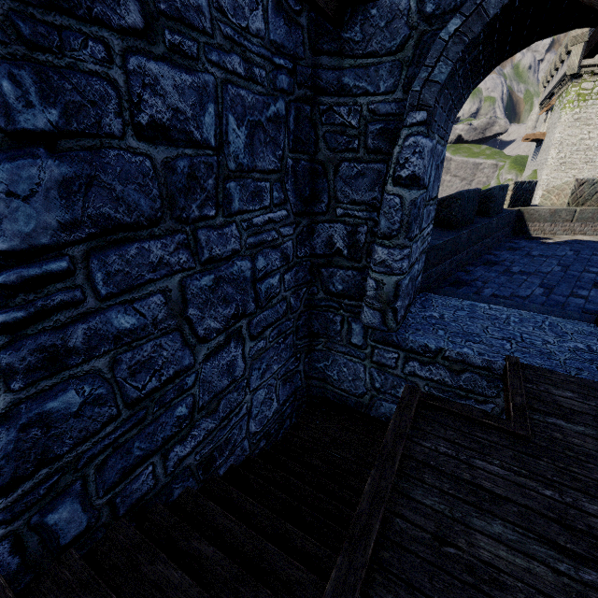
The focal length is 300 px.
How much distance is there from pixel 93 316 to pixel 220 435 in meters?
2.43

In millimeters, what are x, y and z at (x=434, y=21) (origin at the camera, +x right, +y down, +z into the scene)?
(1450, -2975, 3211)

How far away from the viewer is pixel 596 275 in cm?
756

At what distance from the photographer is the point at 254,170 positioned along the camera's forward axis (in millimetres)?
3439

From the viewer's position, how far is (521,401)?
10.9 ft

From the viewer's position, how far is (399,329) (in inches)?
192

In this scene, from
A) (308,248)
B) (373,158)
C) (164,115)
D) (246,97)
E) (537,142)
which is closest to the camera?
(164,115)

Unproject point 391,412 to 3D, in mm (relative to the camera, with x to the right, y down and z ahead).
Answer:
(1646, 2010, 5293)

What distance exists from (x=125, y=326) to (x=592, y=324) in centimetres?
684

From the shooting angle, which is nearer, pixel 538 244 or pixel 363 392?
pixel 363 392

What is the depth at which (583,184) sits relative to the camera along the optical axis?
11.3 metres

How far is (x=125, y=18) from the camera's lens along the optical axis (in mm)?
2014

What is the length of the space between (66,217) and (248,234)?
1.87 m

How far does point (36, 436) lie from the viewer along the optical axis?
2.08 metres

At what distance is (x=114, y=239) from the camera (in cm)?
225

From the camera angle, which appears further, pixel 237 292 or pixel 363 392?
pixel 363 392

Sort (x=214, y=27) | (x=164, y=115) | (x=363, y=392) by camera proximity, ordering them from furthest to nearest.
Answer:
1. (x=363, y=392)
2. (x=214, y=27)
3. (x=164, y=115)

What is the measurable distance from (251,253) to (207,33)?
2.08 metres

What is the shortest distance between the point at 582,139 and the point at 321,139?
36473 millimetres

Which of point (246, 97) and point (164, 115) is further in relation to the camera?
point (246, 97)

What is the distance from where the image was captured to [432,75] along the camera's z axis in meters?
3.31

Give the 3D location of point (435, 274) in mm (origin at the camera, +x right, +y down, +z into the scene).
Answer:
(2985, -540, 6520)

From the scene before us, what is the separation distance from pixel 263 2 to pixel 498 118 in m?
86.3
